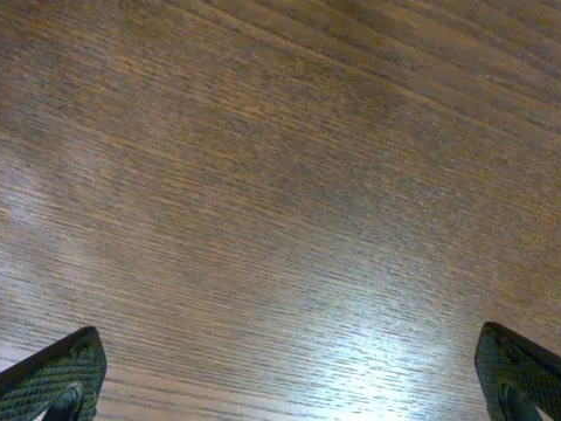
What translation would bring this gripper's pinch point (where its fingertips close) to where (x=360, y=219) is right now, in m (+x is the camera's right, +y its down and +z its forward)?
(0.027, -0.031, 0.043)

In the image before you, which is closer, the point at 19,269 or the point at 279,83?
the point at 279,83

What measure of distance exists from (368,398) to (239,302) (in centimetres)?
7.5

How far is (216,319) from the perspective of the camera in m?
0.153

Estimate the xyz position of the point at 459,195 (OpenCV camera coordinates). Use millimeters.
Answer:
(65, -5, 135)

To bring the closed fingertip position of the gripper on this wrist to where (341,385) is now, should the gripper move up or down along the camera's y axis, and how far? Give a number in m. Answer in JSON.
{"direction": "down", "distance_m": 0.043}

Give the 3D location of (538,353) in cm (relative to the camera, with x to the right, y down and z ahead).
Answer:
(5.1, 2.8, 7.3)

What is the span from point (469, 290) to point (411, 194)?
0.161 feet

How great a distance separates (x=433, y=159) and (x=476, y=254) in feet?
0.141

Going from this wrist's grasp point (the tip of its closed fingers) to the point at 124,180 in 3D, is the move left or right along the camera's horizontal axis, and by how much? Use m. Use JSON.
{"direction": "left", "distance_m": 0.056}

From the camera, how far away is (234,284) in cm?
14.8

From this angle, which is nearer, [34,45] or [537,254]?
[34,45]

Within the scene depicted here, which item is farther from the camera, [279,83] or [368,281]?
[368,281]

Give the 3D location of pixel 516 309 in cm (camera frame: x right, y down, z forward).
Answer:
(9.7, 4.1, 15.2)

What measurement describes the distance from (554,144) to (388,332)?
0.308ft

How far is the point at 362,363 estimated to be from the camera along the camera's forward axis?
16.1cm

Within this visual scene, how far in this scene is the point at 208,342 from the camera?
15.7 centimetres

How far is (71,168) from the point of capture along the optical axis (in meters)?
0.132

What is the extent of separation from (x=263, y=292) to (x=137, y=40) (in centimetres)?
9.8

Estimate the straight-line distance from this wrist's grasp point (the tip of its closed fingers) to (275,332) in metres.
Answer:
0.062

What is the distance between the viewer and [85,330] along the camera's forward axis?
0.090 m

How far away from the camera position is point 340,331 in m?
0.155

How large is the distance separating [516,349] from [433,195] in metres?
0.067

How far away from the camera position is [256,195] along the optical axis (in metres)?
0.135

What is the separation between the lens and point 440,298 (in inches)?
5.91
